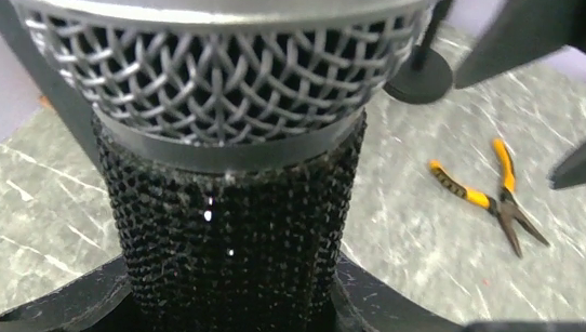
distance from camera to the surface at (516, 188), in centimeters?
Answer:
60.8
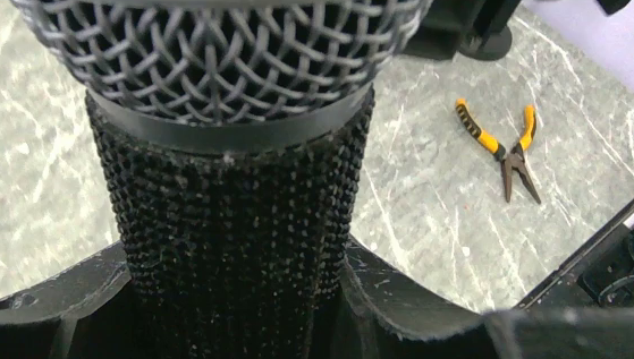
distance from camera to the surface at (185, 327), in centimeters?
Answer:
8.7
